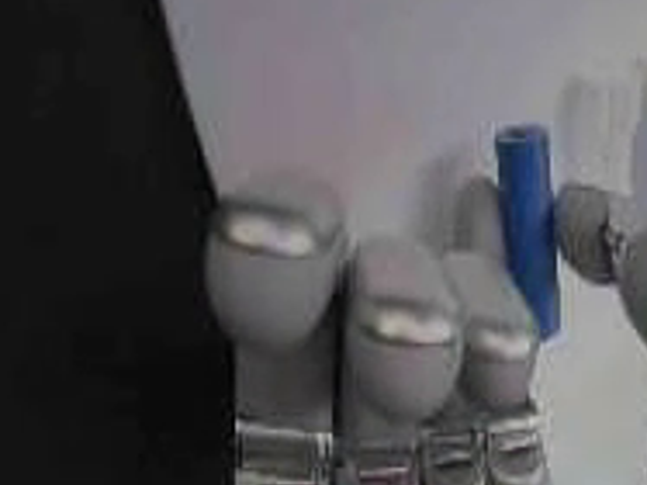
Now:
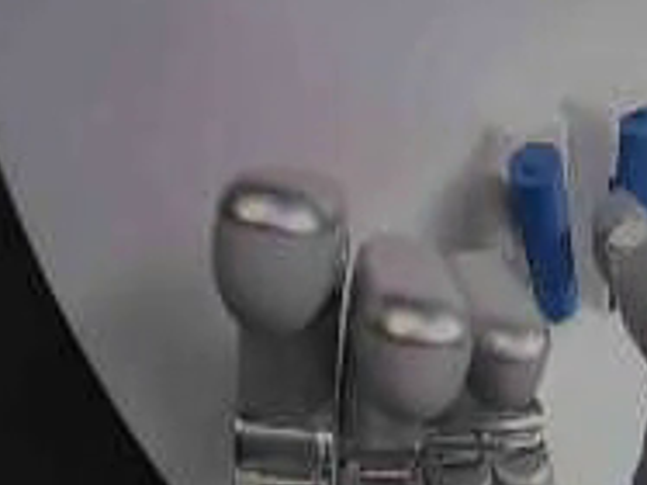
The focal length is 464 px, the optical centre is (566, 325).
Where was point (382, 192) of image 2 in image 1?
[490, 122]
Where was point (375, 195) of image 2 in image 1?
[485, 125]
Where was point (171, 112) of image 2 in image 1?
[327, 32]
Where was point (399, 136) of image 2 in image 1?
[508, 76]
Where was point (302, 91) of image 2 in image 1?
[436, 29]
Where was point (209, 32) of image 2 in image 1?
out of view
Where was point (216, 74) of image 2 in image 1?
[368, 5]
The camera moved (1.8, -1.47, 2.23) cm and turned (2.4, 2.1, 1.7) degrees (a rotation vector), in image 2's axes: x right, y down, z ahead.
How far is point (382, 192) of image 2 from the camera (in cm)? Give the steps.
Match in image 1: (490, 122)
Lens distortion: too large to triangulate
Depth ≈ 11.0 cm
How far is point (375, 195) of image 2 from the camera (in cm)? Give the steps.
Match in image 1: (485, 125)
Lens distortion: too large to triangulate
Depth ≈ 10.8 cm
